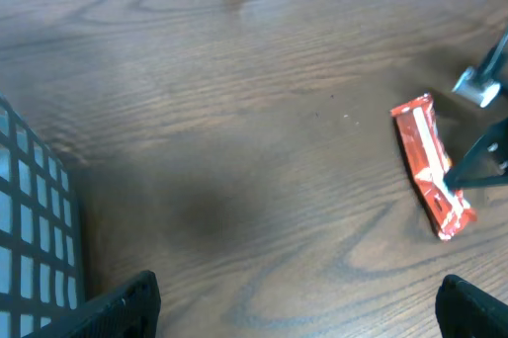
<question>In a straight line, how far is the red snack packet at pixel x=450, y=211 from the fingertips? (in mm) Format: JSON</question>
<answer>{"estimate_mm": 316}</answer>
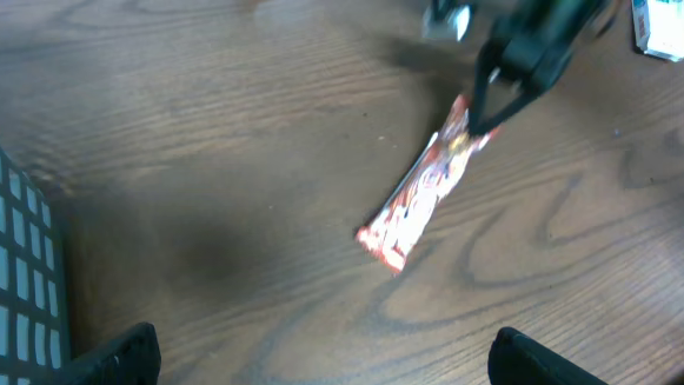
<question>In a straight line, how far is the red snack packet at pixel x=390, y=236 from the fingertips? (in mm) Format: JSON</question>
<answer>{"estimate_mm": 277}</answer>
